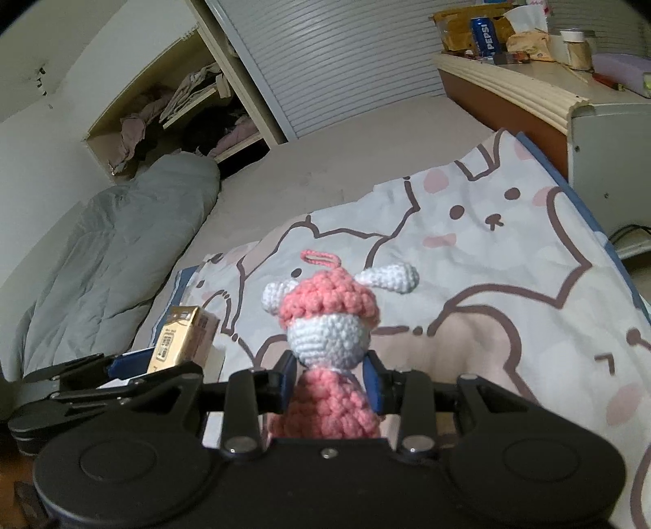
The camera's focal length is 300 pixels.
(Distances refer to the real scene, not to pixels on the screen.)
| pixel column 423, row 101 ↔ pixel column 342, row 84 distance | 29.0 centimetres |
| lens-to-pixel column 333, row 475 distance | 4.8 centimetres |
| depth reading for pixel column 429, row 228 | 40.7 centimetres |
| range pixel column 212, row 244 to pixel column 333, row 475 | 78.2 centimetres |
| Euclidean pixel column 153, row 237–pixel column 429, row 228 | 77.6 centimetres |
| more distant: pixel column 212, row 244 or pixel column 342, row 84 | pixel column 342, row 84 |
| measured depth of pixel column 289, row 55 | 82.4 centimetres |
